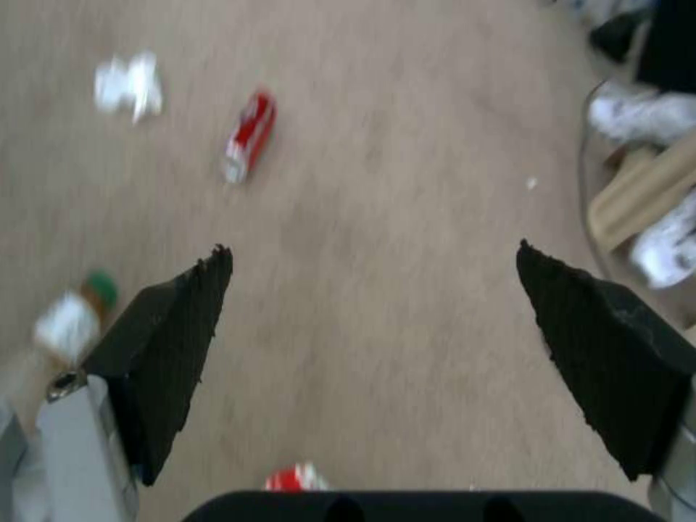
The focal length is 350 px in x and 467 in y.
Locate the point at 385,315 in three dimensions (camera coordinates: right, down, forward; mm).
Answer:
(65, 71, 622)

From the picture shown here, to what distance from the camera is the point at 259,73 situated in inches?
30.44

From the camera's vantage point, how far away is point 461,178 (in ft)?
2.777

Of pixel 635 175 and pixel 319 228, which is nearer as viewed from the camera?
pixel 319 228

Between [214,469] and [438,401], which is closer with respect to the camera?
[214,469]

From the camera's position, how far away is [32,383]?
41.8cm

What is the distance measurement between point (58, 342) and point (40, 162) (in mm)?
259

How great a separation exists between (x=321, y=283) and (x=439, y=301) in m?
0.231

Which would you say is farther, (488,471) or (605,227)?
(605,227)

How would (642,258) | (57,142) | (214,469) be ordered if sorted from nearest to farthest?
(214,469) → (57,142) → (642,258)

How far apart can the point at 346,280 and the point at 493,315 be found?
30.3 centimetres

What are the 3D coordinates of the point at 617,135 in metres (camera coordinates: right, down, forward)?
(0.687, -0.242, 0.897)

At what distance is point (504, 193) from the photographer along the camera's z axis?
34.48 inches

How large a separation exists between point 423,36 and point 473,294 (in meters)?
0.678

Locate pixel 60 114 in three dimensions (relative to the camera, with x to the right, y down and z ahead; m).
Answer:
(-0.471, -0.182, 0.577)

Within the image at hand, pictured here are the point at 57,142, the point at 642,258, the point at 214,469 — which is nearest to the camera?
the point at 214,469

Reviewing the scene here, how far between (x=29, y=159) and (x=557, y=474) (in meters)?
0.922

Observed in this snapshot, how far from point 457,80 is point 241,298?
0.815 m

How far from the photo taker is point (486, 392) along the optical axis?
24.49 inches

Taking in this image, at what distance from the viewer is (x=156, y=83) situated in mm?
656

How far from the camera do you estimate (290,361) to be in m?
0.534

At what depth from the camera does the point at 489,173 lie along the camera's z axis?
89.1 cm

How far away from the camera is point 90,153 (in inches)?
22.26
